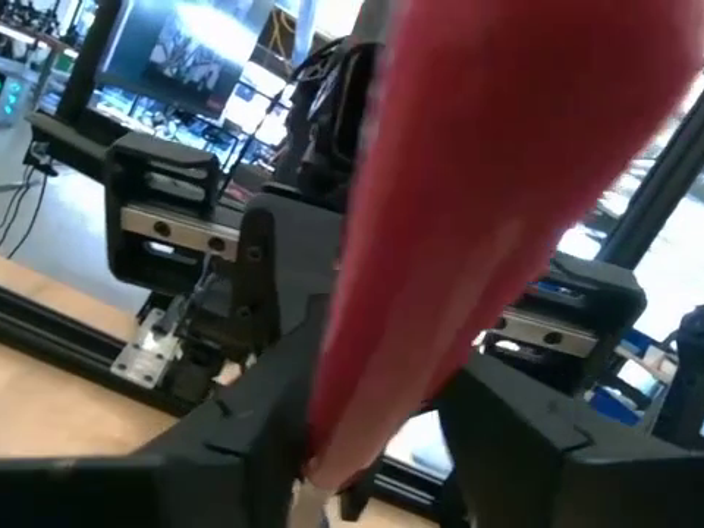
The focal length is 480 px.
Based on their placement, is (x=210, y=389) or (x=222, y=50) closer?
(x=210, y=389)

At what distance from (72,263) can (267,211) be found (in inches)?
114.91

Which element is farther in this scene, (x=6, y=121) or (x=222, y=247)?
(x=6, y=121)

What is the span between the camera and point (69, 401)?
17.37 inches

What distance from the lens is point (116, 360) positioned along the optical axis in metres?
0.511

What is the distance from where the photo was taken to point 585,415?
0.230 feet

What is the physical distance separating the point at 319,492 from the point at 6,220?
3.301 meters

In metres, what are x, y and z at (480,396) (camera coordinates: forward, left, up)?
(0.082, -0.022, -0.023)

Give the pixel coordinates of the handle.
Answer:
[477,220]

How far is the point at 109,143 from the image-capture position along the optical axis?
886 mm

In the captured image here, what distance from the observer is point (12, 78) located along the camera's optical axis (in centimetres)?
415.2

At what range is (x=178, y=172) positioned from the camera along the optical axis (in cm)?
16.5

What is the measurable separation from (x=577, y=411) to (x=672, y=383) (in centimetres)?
73.6

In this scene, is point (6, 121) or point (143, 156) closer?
point (143, 156)

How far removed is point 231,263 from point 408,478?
53.8 cm

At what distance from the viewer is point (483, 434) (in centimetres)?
8.1

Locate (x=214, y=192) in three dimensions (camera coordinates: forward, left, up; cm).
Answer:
(16.8, 4.9, 2.6)

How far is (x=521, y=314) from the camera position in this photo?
0.169m
